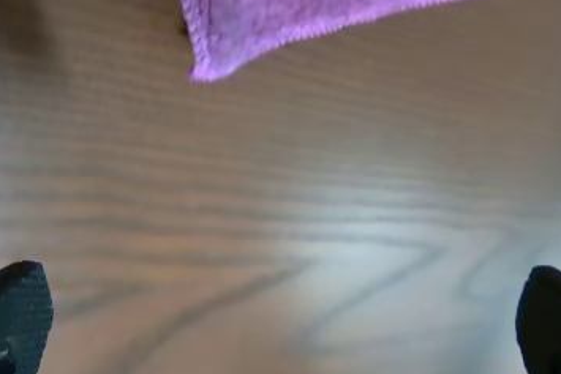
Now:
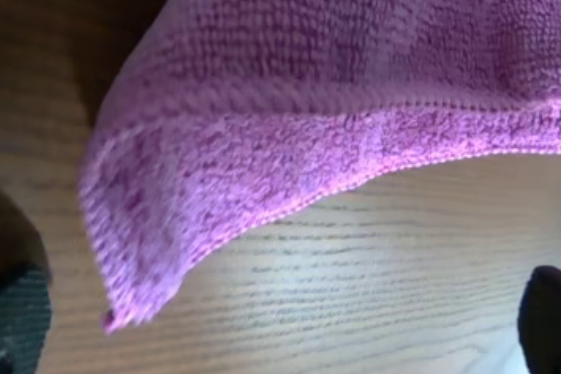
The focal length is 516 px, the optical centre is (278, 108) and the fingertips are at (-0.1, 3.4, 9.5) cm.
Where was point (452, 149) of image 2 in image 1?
out of view
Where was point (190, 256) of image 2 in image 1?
[244, 51]
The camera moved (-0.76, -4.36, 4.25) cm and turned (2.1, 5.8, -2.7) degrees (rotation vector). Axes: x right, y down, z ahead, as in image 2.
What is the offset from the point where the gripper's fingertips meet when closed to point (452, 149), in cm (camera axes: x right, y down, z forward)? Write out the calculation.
Same point in image 1: out of view, so can't triangulate
Depth ≈ 15.4 cm
Right of the camera = (x − centre x) × depth / focal length = (452 − 278) × 15.4 / 516 = 5.2 cm
Down from the camera = (y − centre y) × depth / focal length = (149 − 108) × 15.4 / 516 = 1.2 cm
From the fingertips = (right, down, depth) − fingertips = (5.2, 1.2, 15.4) − (-0.1, 3.4, 9.5) = (5.3, -2.2, 5.9) cm
Between the fingers? no
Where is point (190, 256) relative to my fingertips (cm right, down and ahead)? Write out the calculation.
Same point in image 1: (244, 51)
Lens distortion: small
Corrected for the turn = (244, 51) rotated by (-2.1, -5.8, 2.7) degrees = (194, 67)
Disparity in y = 67 − 256 = -189 px
Pixels from centre = 67 − 108 = -41 px
Depth = (focal length × move down − pixels from centre × move ahead) / disparity = (516 × (-4.36) − (-41) × 4.25) / (-189) = (-2249.76 − (-174.25)) / (-189) = -2075.51 / (-189) = 11.0 cm
Right of the camera = (x − centre x) × depth / focal length = (190 − 278) × 11.0 / 516 = -1.9 cm
Down from the camera = (y − centre y) × depth / focal length = (256 − 108) × 11.0 / 516 = 3.2 cm
From the fingertips = (right, down, depth) − fingertips = (-1.9, 3.2, 11.0) − (-0.1, 3.4, 9.5) = (-1.8, -0.2, 1.5) cm
Between the fingers? maybe
